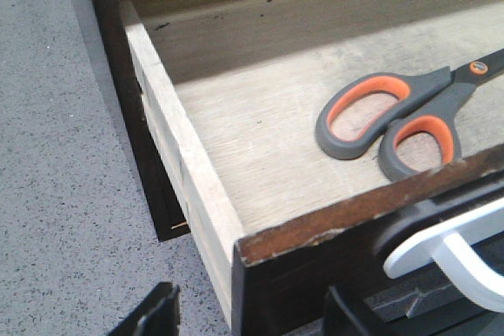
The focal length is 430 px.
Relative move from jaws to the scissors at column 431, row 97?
10.9 centimetres to the right, 3.4 centimetres up, 16.3 centimetres forward
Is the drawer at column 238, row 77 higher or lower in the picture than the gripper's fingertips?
higher
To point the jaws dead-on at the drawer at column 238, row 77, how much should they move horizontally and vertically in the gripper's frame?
0.7 centimetres to the left, 4.3 centimetres up
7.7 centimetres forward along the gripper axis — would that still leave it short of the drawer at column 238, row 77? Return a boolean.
true
